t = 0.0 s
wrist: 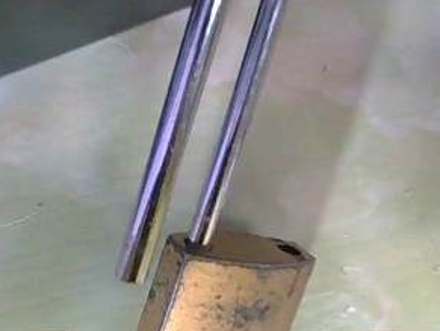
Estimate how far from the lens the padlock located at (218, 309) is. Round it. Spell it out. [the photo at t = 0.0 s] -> Ten centimetres.
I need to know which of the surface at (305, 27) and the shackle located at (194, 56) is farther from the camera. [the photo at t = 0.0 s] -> The surface at (305, 27).
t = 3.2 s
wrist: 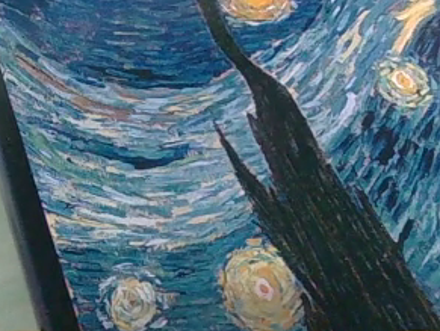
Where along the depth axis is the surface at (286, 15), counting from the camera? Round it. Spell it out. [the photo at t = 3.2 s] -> Twelve centimetres.
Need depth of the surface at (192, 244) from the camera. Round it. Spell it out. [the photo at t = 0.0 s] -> Ten centimetres.
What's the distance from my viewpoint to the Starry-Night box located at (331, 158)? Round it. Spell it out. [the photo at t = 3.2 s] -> Eleven centimetres.
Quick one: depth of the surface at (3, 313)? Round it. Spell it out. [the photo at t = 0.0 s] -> Eleven centimetres.
